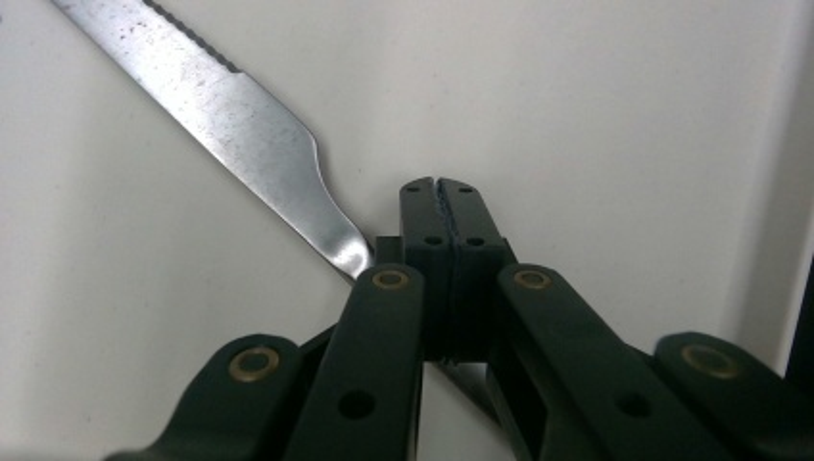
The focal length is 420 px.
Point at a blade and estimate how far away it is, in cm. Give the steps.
Location: (231, 116)
Edge pixels: (202, 143), (257, 84)
Size in pixels = √((257 − 202)² + (143 − 84)²) = 81 px
Real size ≈ 2.0 cm
Distance from the camera = focal length × real size ÷ size in pixels = 420 × 2.0 ÷ 81 = 10.4 cm
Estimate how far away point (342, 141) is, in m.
0.108
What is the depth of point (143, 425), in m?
0.105
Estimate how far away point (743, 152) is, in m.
0.117
